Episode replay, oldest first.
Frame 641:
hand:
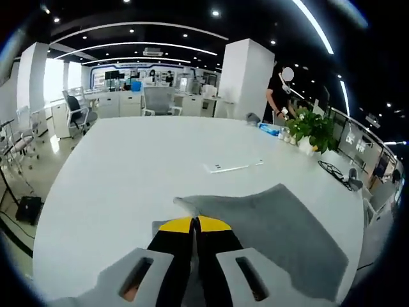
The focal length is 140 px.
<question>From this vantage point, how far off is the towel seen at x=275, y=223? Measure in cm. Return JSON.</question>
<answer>{"estimate_cm": 23.6}</answer>
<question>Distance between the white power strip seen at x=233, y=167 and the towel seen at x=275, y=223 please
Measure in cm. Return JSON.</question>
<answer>{"estimate_cm": 22.9}</answer>
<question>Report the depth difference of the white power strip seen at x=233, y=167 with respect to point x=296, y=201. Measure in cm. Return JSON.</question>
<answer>{"estimate_cm": 12.3}</answer>
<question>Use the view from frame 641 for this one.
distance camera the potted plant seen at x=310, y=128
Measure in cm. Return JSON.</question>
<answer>{"estimate_cm": 60.5}</answer>
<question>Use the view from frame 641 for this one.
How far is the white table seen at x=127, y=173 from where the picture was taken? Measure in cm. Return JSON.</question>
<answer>{"estimate_cm": 31.9}</answer>
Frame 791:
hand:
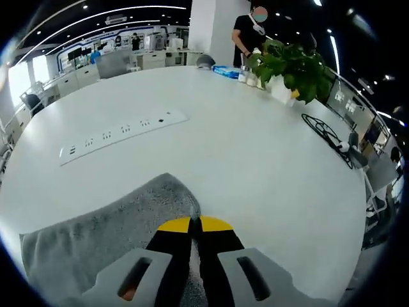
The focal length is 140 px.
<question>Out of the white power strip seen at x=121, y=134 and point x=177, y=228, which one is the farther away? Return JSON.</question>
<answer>{"estimate": "white power strip seen at x=121, y=134"}</answer>
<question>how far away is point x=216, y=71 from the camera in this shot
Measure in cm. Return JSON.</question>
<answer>{"estimate_cm": 65.7}</answer>
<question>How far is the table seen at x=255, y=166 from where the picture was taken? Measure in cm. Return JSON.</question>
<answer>{"estimate_cm": 21.0}</answer>
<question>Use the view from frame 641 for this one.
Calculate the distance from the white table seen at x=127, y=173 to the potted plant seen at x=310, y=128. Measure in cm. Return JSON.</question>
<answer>{"estimate_cm": 92.7}</answer>
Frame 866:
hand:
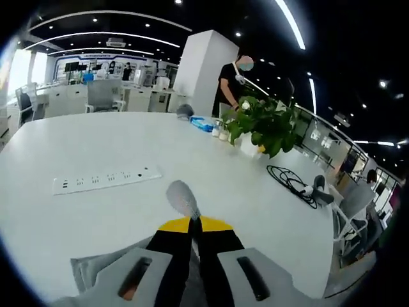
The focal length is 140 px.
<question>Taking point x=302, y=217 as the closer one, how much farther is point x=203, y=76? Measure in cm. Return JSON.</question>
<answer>{"estimate_cm": 245.8}</answer>
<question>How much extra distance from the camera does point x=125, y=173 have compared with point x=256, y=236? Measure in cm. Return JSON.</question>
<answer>{"estimate_cm": 6.0}</answer>
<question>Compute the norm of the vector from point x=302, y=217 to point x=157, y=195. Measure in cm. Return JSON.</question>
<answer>{"estimate_cm": 46.7}</answer>
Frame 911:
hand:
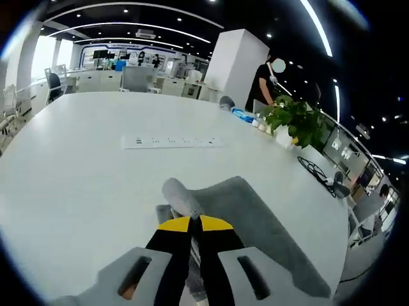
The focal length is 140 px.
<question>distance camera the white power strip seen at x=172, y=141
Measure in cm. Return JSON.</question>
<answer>{"estimate_cm": 34.6}</answer>
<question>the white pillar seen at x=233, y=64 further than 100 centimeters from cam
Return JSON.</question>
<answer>{"estimate": true}</answer>
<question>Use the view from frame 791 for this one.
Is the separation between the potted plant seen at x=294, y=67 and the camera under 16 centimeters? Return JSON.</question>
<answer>{"estimate": false}</answer>
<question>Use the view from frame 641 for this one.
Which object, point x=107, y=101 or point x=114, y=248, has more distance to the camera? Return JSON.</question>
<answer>{"estimate": "point x=107, y=101"}</answer>
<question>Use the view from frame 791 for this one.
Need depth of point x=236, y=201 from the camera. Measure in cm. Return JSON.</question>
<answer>{"estimate_cm": 16.5}</answer>
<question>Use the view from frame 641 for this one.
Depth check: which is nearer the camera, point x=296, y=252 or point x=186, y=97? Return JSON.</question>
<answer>{"estimate": "point x=296, y=252"}</answer>
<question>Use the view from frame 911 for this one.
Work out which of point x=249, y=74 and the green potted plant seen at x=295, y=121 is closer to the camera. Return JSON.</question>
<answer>{"estimate": "green potted plant seen at x=295, y=121"}</answer>
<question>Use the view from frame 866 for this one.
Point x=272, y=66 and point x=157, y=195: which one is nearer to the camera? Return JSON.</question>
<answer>{"estimate": "point x=157, y=195"}</answer>
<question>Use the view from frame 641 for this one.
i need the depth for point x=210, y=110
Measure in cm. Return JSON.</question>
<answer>{"estimate_cm": 456.0}</answer>
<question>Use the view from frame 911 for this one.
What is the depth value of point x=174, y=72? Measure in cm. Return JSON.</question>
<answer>{"estimate_cm": 287.3}</answer>
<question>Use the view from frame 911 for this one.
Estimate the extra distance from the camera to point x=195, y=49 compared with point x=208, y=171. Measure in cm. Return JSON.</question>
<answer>{"estimate_cm": 469.7}</answer>
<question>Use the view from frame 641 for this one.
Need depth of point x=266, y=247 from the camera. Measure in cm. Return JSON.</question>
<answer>{"estimate_cm": 18.6}</answer>
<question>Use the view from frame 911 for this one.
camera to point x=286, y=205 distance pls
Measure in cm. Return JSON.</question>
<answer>{"estimate_cm": 26.0}</answer>
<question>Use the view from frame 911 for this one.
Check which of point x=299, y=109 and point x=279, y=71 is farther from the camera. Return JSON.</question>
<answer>{"estimate": "point x=279, y=71"}</answer>
